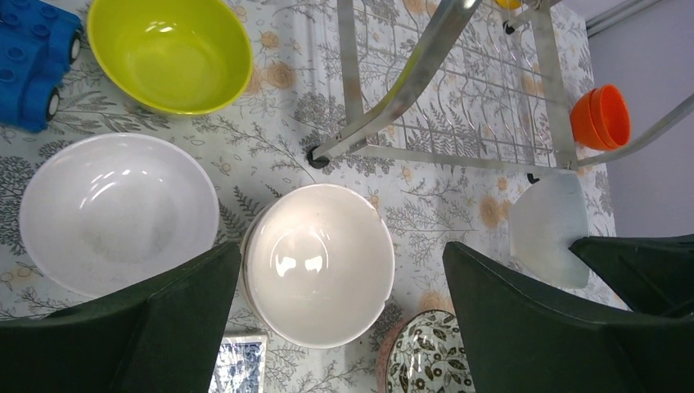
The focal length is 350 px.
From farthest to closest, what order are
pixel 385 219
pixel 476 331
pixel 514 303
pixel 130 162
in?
pixel 385 219, pixel 130 162, pixel 476 331, pixel 514 303

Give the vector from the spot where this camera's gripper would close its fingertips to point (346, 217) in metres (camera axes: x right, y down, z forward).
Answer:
(0.000, -0.005, 0.139)

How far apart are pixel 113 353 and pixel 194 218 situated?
8.55 inches

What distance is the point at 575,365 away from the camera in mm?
65

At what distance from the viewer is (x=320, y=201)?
0.902 ft

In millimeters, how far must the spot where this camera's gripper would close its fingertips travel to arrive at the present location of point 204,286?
59

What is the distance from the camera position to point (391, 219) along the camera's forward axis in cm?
40.4

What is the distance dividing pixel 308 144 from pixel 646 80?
0.76m

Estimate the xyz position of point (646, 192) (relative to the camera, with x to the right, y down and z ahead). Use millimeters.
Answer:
(595, -15, 694)

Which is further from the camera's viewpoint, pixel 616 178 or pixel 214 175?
pixel 616 178

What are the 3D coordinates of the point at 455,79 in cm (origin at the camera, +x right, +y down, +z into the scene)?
(15.4, -17.4, 50.5)

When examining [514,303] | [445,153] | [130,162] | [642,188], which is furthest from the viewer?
[642,188]

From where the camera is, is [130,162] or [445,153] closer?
[130,162]

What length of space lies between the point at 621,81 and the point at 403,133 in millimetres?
633

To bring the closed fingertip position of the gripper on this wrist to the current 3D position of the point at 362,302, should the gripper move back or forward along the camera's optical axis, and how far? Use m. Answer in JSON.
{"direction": "forward", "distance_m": 0.127}

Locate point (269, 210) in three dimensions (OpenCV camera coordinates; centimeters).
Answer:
(-5.3, 0.7, 23.7)

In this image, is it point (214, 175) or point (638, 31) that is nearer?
point (214, 175)

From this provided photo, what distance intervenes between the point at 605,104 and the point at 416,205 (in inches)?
17.86

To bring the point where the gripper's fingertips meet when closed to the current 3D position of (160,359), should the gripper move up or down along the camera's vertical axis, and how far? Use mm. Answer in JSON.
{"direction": "down", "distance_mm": 20}

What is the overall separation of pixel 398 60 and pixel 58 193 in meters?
0.38

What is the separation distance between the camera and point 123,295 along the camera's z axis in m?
0.09

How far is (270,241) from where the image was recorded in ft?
0.90

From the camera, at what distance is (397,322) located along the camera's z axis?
383 mm

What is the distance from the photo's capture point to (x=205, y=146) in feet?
1.02

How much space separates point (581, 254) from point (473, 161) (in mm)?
180

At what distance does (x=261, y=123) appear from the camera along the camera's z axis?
342 millimetres

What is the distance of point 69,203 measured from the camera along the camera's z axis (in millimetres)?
231
